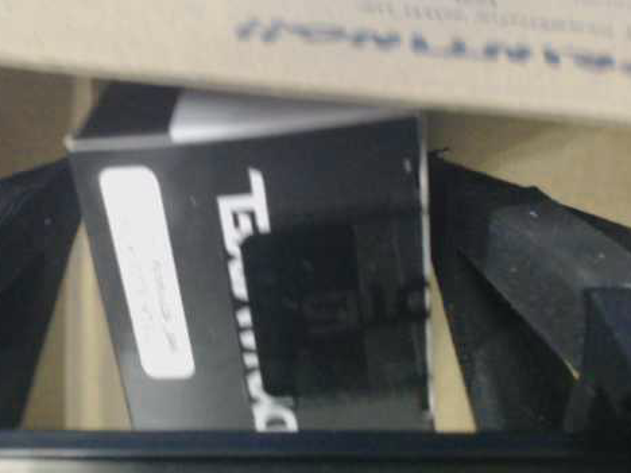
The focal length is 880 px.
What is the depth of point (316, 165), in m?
0.122
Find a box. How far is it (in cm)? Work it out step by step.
Pixel: (229, 206)
Edge pixels: (93, 258), (427, 255)
Apparent size = √((427 − 93)² + (258 − 255)²) = 334 px
True size ≈ 4.9 cm
Depth = focal length × true size / apparent size = 880 × 4.9 / 334 = 12.9 cm
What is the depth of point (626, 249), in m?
0.103
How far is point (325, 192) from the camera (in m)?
0.123
